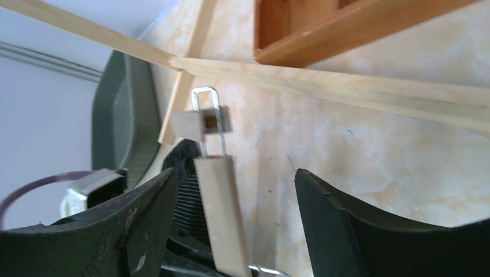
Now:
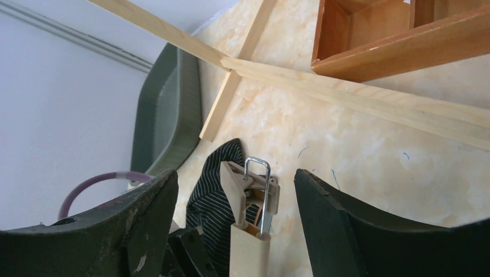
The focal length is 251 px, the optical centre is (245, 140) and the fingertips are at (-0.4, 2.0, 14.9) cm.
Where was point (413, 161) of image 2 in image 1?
[356, 136]
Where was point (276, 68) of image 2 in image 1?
[222, 63]
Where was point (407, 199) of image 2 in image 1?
[354, 173]
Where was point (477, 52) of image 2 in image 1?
[396, 28]
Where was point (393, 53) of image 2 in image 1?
[326, 36]
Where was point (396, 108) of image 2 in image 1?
[336, 88]
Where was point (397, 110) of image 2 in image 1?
[337, 90]
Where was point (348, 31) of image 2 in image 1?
[287, 19]
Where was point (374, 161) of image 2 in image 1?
[323, 142]
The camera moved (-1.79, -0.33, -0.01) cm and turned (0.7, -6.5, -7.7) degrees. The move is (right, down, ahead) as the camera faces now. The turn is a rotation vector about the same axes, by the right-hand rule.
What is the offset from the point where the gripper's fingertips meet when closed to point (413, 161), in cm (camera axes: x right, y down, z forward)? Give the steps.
Match in image 1: (356, 136)
Lens distortion: small
Without the rotation = (356, 136) rotated by (-0.7, 6.5, 7.7) degrees = (391, 157)
Parallax in x = 391 - 413 = -22 px
Pixels from centre = 391 - 245 = 146 px
Depth = (focal length * move right - pixels from centre * move ahead) / parallax = (251 * (-1.79) - 146 * (-0.01)) / (-22) = (-449.29 - (-1.46)) / (-22) = -447.83 / (-22) = 20.4 cm
Right of the camera ~ 13.9 cm
Down from the camera ~ 1.7 cm
From the fingertips = (right, down, depth) - fingertips = (13.9, 1.7, 20.4) - (-0.4, 2.0, 14.9) = (14.3, -0.3, 5.5) cm
Would the fingertips close on that exact spot? no
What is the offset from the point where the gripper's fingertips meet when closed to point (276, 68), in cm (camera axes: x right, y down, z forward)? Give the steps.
Match in image 1: (222, 63)
Lens distortion: small
Without the rotation = (222, 63) rotated by (-0.7, 6.5, 7.7) degrees = (261, 66)
Parallax in x = 261 - 276 = -15 px
Pixels from centre = 261 - 245 = 16 px
Depth = (focal length * move right - pixels from centre * move ahead) / parallax = (251 * (-1.79) - 16 * (-0.01)) / (-15) = (-449.29 - (-0.16)) / (-15) = -449.13 / (-15) = 29.9 cm
Right of the camera = (x - centre x) * depth / focal length = (276 - 245) * 29.9 / 251 = 3.7 cm
Down from the camera = (y - centre y) * depth / focal length = (68 - 140) * 29.9 / 251 = -8.6 cm
From the fingertips = (right, down, depth) - fingertips = (3.7, -8.6, 29.9) - (-0.4, 2.0, 14.9) = (4.1, -10.6, 15.0) cm
Would the fingertips close on that exact spot? no
